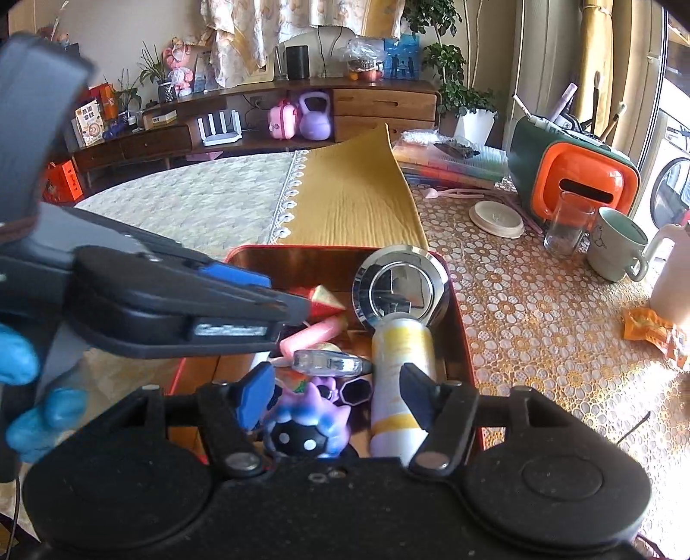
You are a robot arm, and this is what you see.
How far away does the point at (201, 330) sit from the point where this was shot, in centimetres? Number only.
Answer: 9
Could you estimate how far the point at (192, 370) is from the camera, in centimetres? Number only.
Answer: 20
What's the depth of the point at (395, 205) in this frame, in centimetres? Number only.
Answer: 42
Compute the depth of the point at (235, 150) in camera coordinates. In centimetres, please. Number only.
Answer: 177
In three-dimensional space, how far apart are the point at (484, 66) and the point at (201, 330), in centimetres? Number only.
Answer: 181
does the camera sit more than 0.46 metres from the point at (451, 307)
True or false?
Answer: False.
